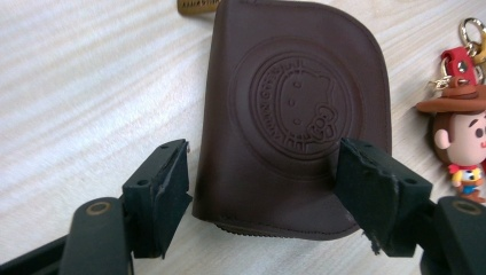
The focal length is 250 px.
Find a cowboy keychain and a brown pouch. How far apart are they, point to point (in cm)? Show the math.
Cowboy keychain: at (461, 138), depth ≈ 13.4 cm
Brown pouch: at (292, 126), depth ≈ 10.5 cm
Gap across the image ≈ 9.8 cm
Depth gap = 13.4 - 10.5 = 2.9 cm
Straight-line distance = √(gap across the image² + depth gap²) = √(9.8² + 2.9²) = 10.2 cm
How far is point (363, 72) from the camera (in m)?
0.115
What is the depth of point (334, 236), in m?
0.106
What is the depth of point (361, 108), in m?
0.112
